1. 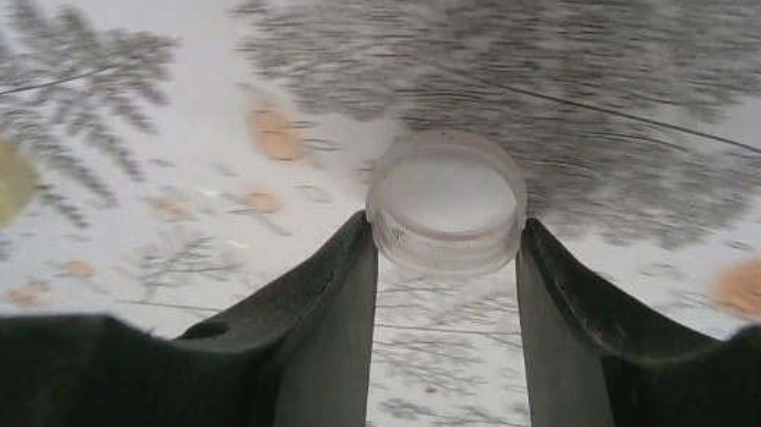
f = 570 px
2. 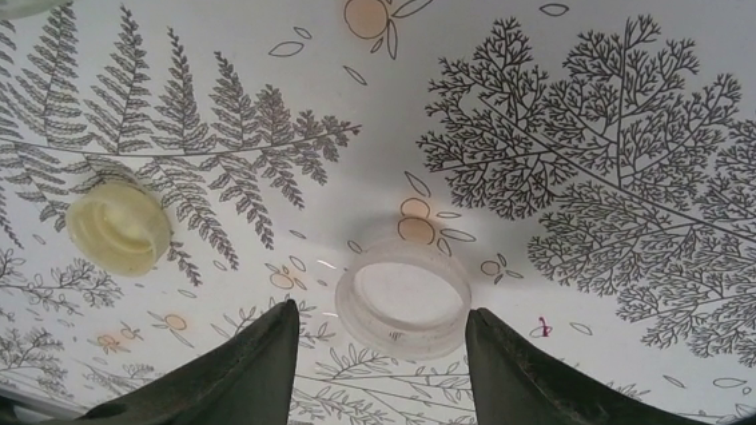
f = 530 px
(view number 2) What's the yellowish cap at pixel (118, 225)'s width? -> Roughly 1.2 in
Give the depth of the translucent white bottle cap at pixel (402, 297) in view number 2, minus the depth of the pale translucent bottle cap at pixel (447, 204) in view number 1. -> 1.2 in
